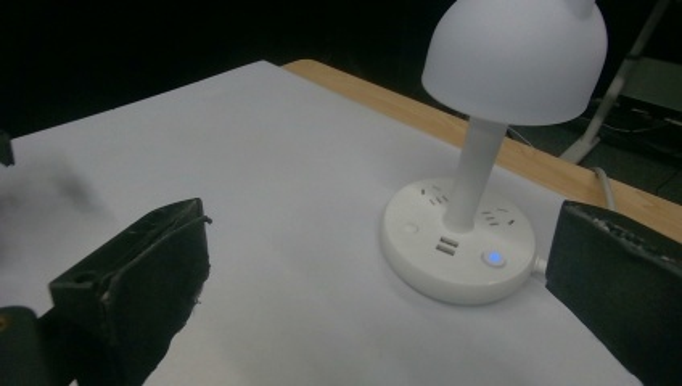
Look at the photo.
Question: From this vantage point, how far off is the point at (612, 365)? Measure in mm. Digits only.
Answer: 222

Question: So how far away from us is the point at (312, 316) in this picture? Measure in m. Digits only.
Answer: 0.246

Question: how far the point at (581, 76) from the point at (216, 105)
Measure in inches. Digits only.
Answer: 17.1

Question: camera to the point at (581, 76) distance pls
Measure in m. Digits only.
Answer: 0.162

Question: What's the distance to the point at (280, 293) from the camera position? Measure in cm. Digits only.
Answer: 26.0

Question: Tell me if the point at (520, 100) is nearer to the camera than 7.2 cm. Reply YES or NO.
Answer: NO

